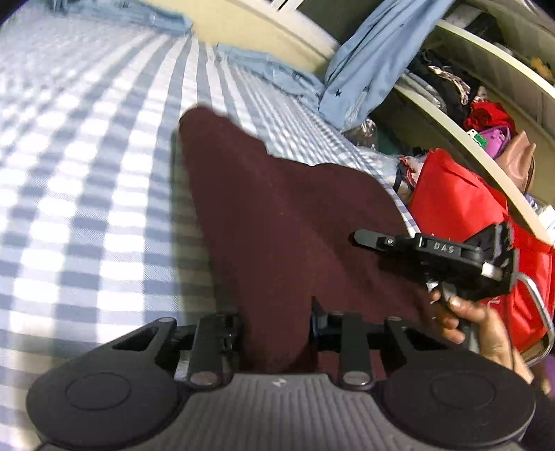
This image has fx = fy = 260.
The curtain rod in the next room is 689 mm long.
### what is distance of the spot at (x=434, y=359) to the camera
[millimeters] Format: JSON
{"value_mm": 60}

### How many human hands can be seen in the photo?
There is one human hand in view.

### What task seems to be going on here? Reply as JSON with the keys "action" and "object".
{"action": "handling or folding", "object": "dark maroon cloth"}

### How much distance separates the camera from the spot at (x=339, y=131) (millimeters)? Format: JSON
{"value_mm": 1035}

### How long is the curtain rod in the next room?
689 mm long

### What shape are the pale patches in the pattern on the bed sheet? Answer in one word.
Square

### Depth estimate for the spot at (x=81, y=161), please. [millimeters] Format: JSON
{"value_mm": 199}

